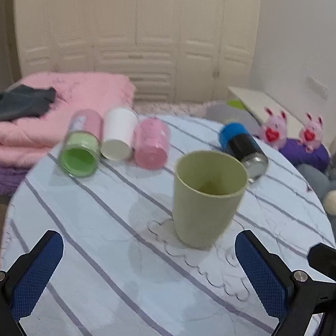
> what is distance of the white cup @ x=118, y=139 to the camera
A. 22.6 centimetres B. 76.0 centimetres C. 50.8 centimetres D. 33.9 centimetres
D
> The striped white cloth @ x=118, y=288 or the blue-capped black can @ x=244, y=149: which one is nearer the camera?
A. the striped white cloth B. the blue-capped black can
A
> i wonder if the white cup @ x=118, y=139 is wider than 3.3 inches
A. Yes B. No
B
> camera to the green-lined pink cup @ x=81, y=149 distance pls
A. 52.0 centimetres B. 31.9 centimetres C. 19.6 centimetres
B
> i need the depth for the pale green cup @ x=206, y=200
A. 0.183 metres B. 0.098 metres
A
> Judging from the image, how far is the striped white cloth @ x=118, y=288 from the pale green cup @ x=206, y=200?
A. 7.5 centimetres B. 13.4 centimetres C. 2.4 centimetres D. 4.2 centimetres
B
